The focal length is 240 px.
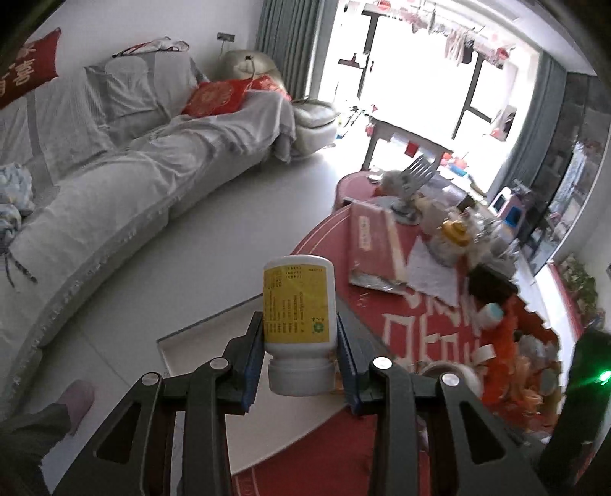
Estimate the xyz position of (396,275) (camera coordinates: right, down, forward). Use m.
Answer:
(0.199, 0.030, 0.453)

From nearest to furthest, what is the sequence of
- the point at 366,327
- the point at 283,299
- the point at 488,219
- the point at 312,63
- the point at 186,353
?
the point at 283,299, the point at 186,353, the point at 366,327, the point at 488,219, the point at 312,63

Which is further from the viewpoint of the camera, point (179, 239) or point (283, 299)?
point (179, 239)

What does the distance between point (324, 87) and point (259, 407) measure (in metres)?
2.869

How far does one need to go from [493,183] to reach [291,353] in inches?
117.88

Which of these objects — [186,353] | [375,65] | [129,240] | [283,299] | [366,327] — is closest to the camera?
[283,299]

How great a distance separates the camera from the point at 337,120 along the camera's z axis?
2070mm

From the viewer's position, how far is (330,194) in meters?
1.608

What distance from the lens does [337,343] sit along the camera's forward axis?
0.318 feet

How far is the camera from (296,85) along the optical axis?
6.530 feet

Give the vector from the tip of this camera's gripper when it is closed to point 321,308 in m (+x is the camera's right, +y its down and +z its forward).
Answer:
(0.009, -0.015, -0.033)

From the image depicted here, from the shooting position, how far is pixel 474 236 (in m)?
0.526

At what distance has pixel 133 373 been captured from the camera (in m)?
0.590

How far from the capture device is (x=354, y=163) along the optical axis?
83.97 inches

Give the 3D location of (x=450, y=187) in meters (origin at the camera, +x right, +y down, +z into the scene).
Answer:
(0.497, -0.242, 0.628)

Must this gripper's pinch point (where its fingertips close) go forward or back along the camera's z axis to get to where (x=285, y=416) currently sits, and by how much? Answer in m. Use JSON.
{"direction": "forward", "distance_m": 0.132}

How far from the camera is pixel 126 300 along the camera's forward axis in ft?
2.528

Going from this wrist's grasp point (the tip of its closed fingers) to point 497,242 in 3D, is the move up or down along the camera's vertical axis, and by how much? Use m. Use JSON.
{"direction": "up", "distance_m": 0.082}

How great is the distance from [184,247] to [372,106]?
360.6cm

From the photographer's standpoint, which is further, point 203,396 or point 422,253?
point 422,253

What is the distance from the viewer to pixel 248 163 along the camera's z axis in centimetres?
129.6

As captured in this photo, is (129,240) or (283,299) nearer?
(283,299)

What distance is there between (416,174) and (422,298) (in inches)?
14.72

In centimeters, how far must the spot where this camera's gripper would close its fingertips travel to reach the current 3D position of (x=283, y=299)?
3.8

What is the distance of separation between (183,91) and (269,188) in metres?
0.928

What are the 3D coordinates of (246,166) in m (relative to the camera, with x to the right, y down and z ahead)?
(-0.315, -0.562, 1.292)

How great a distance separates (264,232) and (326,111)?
1419 mm
